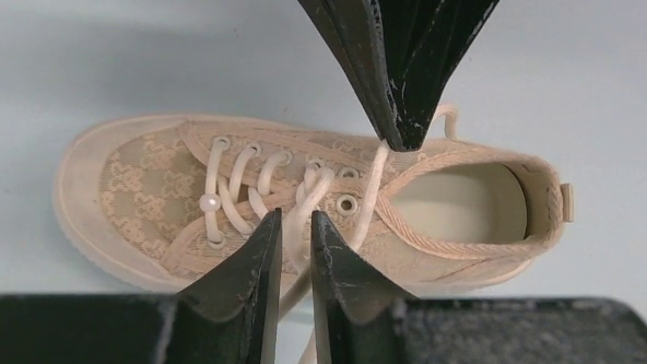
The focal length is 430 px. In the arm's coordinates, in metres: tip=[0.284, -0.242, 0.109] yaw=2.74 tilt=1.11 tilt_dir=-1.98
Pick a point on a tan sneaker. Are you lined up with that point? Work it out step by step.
Tan sneaker: at (162, 195)
Spot straight below the gripper: (295, 231)
Error right in the image ≈ -0.067 m
Error up in the image ≈ 0.022 m
Image right, in the arm's axes = (cos(yaw), sin(yaw)) = (cos(2.74), sin(2.74)) = (-0.920, 0.391)
Image up, in the arm's axes = (-sin(yaw), cos(yaw)) = (-0.391, -0.920)
Move = error right × image right + error up × image up = -0.067 × (-0.920, 0.391) + 0.022 × (-0.391, -0.920) = (0.053, -0.046) m
Goal = tip + move = (0.284, -0.242) + (0.053, -0.046) = (0.337, -0.288) m
Length of the move = √(0.053² + (-0.046)²) = 0.070 m
Lined up (within 0.02 m)? 0.070 ≥ 0.02, so no
